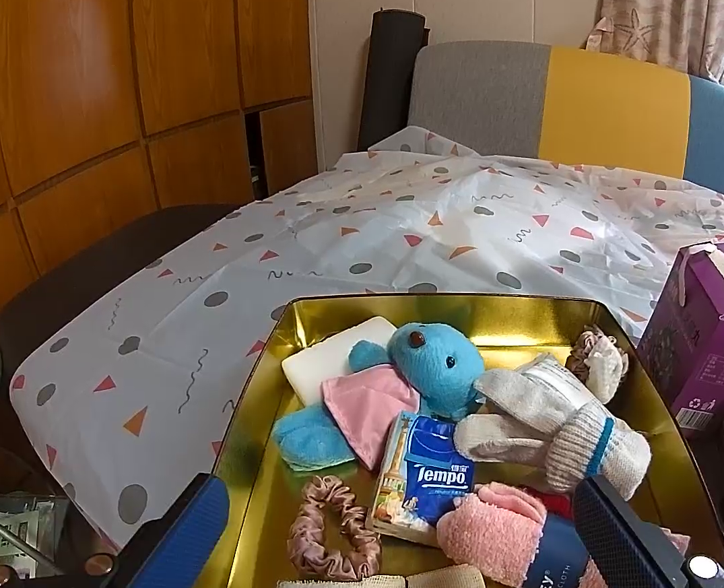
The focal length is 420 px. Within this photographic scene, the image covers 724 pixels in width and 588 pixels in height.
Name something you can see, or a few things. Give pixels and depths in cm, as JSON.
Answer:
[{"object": "gold tin", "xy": [269, 369], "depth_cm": 29.8}]

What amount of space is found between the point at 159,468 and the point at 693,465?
1.184 ft

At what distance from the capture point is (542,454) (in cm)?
19.6

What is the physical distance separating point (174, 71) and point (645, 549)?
1230 mm

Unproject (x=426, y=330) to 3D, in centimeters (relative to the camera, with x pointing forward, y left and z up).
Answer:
(25.8, -4.1, -2.3)

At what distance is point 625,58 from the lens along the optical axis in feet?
2.576

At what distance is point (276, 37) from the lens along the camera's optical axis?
1219 millimetres

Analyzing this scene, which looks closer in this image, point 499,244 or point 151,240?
point 499,244

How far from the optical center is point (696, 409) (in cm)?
22.7

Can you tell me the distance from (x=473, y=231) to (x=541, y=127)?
60.5 centimetres

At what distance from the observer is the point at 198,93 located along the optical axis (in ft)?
3.346

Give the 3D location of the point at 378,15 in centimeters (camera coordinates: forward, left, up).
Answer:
(111.8, -2.8, 91.0)

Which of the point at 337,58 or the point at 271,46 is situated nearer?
the point at 271,46

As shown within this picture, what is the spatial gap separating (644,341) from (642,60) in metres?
1.047

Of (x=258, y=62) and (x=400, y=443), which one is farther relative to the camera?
(x=258, y=62)

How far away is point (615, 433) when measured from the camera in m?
0.175

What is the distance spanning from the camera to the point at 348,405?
26.1 centimetres

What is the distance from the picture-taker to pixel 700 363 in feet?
0.688
